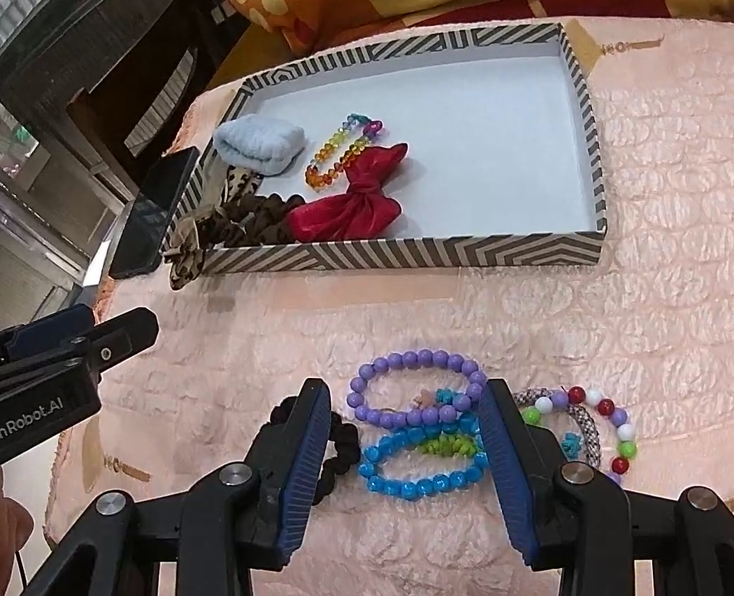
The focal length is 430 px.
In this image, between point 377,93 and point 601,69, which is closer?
point 601,69

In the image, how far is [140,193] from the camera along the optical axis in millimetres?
436

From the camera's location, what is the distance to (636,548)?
0.06 metres

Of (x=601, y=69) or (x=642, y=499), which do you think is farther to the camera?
(x=601, y=69)

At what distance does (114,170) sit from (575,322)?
59.1 centimetres

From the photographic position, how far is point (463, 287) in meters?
0.26

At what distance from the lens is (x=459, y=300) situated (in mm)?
254

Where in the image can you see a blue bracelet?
(422, 468)

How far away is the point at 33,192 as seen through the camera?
1566mm

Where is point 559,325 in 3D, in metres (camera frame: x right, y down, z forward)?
(0.108, 0.016, 0.225)

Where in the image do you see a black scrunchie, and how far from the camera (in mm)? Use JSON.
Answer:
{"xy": [342, 451], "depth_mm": 233}

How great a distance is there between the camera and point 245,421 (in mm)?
269

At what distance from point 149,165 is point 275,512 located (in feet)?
2.05

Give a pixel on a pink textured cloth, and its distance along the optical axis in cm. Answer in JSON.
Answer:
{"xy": [709, 311], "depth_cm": 19.3}

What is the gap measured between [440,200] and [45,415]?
0.26 m

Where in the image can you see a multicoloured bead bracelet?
(611, 430)

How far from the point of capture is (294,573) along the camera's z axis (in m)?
0.21

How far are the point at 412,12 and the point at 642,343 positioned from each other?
0.38m

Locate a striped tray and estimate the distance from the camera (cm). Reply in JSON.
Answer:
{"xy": [394, 258], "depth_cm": 26.5}

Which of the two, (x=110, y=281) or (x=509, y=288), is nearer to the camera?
(x=509, y=288)

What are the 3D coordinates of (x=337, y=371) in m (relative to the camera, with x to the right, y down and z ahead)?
(-0.018, 0.045, 0.263)

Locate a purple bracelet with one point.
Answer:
(415,388)

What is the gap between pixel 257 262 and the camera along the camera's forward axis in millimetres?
305
